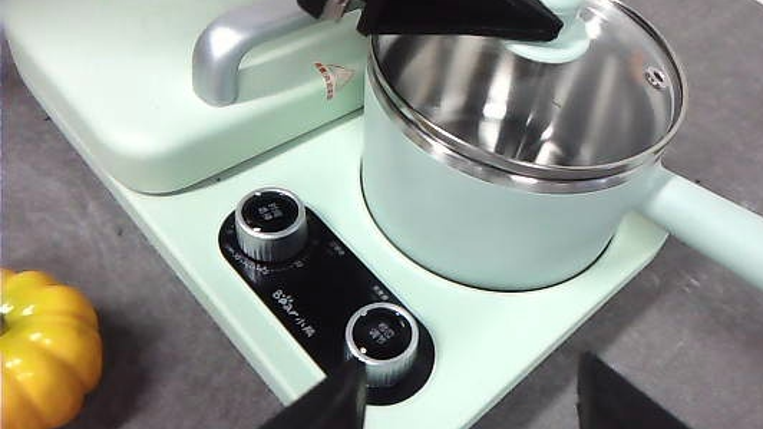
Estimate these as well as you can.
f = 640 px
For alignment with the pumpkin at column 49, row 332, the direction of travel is left.
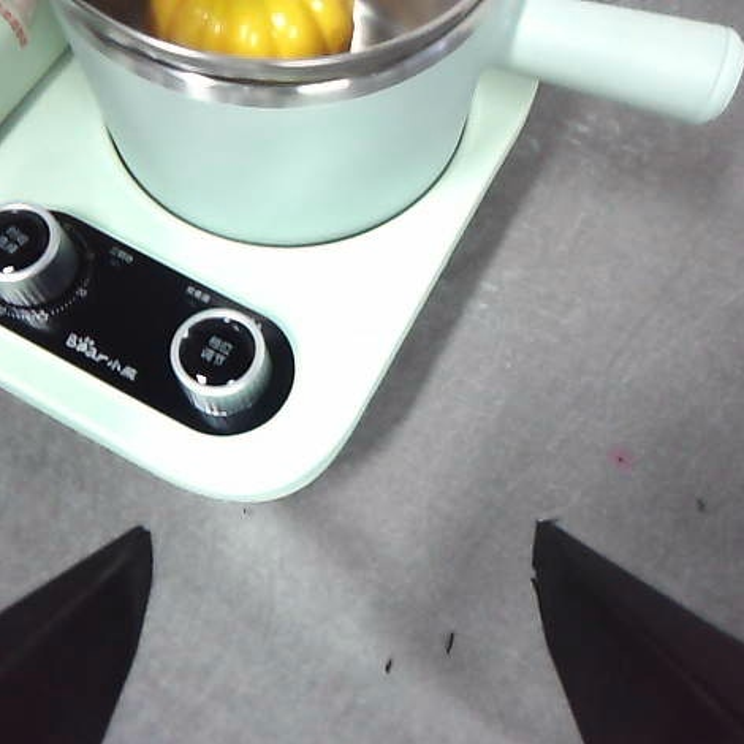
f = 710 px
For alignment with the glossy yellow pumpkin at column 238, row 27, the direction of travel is left.
